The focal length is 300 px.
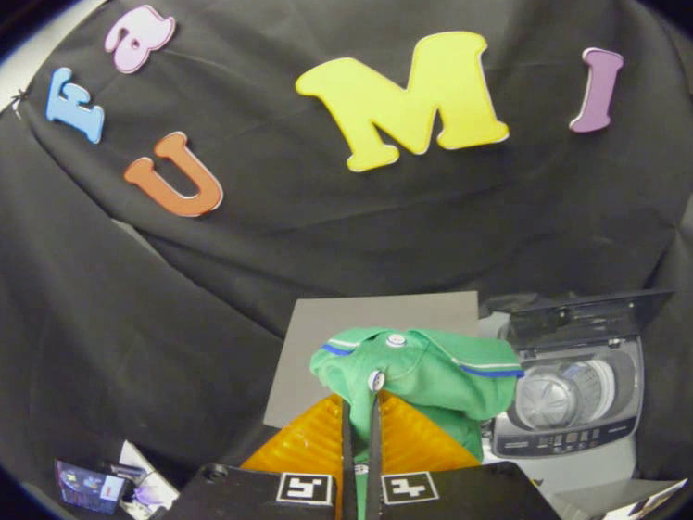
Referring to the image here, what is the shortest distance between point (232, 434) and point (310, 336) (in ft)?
3.774

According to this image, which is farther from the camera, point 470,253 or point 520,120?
point 470,253

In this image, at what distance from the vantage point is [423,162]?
62.6cm

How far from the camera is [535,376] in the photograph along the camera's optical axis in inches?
21.12

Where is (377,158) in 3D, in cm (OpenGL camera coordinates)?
(6.5, 25.8, -62.1)

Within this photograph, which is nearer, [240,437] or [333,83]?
[333,83]

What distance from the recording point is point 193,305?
3.615 feet

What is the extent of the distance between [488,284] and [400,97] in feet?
3.031

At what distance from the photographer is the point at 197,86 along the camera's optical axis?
0.474 m

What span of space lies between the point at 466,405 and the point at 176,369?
124.3cm

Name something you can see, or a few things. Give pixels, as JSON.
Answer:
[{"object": "small grey top-loading washing machine", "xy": [567, 406]}, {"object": "flat grey board", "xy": [337, 326]}]

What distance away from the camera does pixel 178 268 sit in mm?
1058

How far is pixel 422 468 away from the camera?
0.071 meters

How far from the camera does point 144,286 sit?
923mm

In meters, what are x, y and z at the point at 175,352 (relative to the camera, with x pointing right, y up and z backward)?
(-0.704, -0.418, -1.013)

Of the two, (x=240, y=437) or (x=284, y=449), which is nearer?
(x=284, y=449)

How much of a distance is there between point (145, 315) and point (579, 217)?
153.5cm

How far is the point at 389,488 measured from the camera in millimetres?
58
